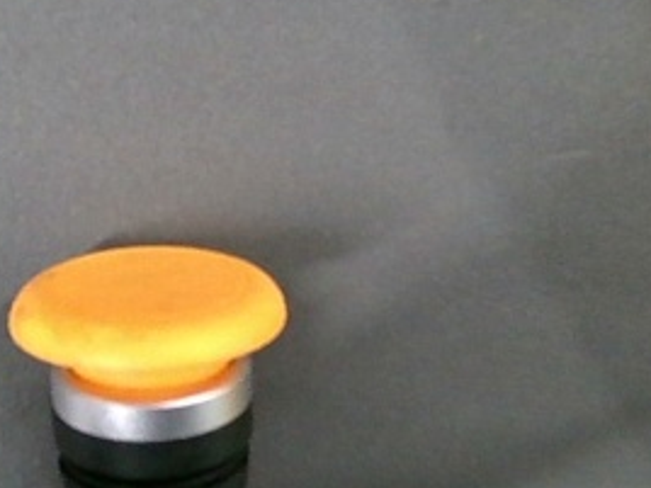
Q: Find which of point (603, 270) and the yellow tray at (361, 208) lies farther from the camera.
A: I'd need a view that shows the yellow tray, and this one doesn't.
